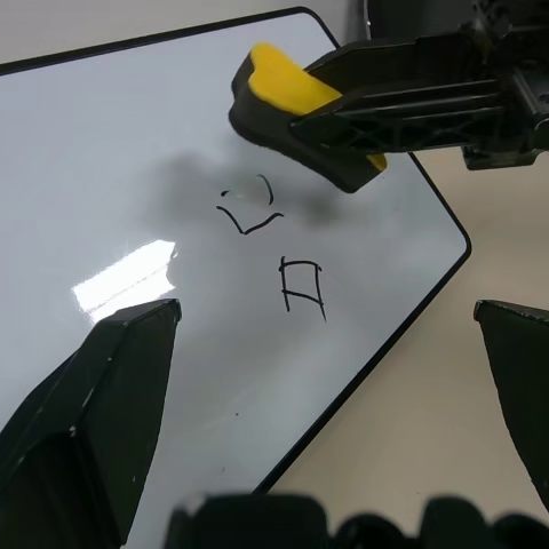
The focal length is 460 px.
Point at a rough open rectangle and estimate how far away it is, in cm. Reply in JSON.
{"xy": [248, 208], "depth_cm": 22.6}
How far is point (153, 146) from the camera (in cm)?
21.1
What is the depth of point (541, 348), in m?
0.080
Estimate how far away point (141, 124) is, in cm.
21.1
